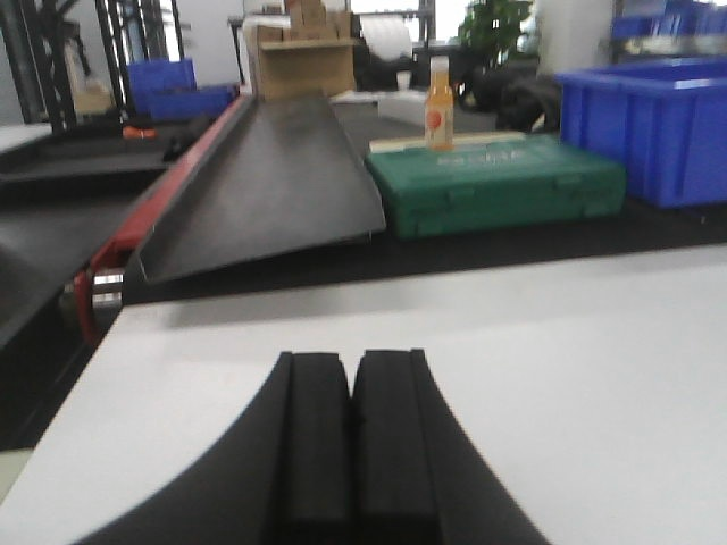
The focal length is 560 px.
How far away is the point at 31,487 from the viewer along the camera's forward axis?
43.6 cm

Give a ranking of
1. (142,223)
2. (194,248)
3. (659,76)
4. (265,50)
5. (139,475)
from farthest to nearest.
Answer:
(265,50) → (659,76) → (142,223) → (194,248) → (139,475)

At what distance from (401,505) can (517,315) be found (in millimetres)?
601

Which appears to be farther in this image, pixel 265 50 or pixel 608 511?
pixel 265 50

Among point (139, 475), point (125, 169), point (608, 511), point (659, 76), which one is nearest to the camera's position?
point (608, 511)

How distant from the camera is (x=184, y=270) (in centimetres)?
68.7

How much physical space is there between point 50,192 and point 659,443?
1.583 m

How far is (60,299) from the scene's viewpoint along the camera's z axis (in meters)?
0.750

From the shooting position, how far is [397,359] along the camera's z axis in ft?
0.375

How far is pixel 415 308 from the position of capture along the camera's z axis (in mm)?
681

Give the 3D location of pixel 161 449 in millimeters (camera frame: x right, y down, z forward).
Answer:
(-158, 167, 470)

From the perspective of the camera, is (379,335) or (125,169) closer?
(379,335)

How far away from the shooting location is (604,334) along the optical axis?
0.596 meters

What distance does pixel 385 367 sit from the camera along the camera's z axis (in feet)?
0.363

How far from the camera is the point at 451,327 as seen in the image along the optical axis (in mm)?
630

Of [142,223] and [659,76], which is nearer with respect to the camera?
[142,223]

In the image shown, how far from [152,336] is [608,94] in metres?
0.772

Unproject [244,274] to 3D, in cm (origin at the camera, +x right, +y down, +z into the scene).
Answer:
(-14.8, 3.5, 77.4)

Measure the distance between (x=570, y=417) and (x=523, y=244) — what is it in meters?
0.359

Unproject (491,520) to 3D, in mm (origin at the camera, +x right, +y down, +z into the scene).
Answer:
(18, 35, 72)

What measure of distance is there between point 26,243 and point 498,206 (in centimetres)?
101.1

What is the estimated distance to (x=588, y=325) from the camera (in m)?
0.617

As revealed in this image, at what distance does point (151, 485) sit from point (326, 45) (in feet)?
8.054
